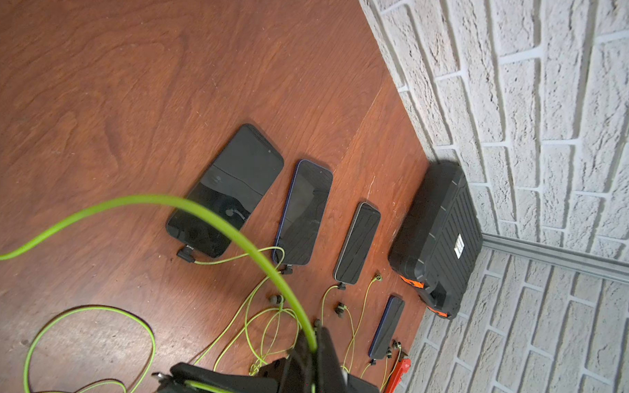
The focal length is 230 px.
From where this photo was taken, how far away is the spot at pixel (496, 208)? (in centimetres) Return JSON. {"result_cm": 64.6}
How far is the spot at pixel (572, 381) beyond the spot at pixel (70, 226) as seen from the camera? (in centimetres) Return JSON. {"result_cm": 31.9}
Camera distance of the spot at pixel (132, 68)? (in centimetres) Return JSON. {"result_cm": 21.5}
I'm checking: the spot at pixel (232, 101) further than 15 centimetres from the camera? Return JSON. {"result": true}
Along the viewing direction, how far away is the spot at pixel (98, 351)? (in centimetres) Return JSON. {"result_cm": 22.3}
